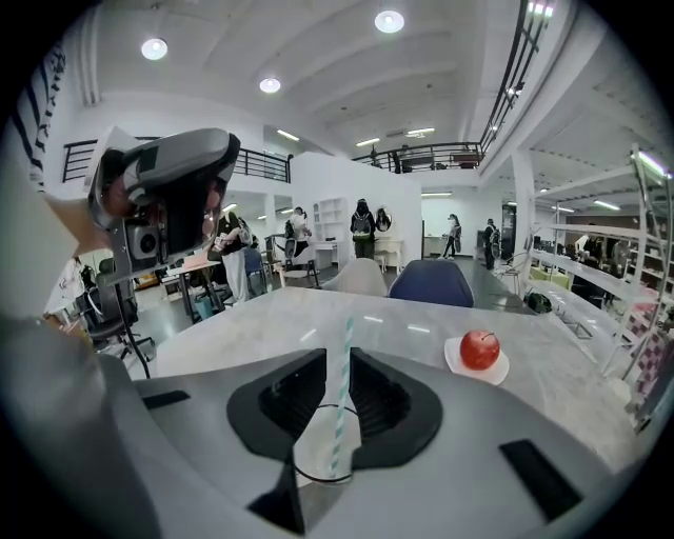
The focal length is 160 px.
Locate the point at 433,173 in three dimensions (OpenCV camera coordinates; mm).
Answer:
(2722, -2753, 3718)

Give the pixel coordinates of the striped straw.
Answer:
[341,401]

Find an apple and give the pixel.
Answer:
(480, 350)

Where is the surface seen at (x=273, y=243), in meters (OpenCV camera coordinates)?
(-1.601, -0.645, 3.757)

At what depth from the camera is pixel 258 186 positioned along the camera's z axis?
3.885 m

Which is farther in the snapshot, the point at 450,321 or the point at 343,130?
the point at 343,130

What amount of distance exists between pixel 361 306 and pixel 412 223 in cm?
332.6

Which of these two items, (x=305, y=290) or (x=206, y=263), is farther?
(x=206, y=263)

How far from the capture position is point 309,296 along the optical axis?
0.689 m

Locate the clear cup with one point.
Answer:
[316,447]

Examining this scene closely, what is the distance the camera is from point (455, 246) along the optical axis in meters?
4.379

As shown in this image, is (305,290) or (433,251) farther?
(433,251)

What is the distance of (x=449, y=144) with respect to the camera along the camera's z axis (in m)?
3.373

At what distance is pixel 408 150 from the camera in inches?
157.27

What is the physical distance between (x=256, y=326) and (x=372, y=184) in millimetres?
3834

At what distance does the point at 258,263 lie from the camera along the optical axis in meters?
2.842

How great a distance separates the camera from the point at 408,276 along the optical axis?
2.663 feet

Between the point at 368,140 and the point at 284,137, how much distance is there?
11.791 feet

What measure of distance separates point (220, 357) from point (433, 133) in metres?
8.658

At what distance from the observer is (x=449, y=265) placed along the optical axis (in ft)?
2.491
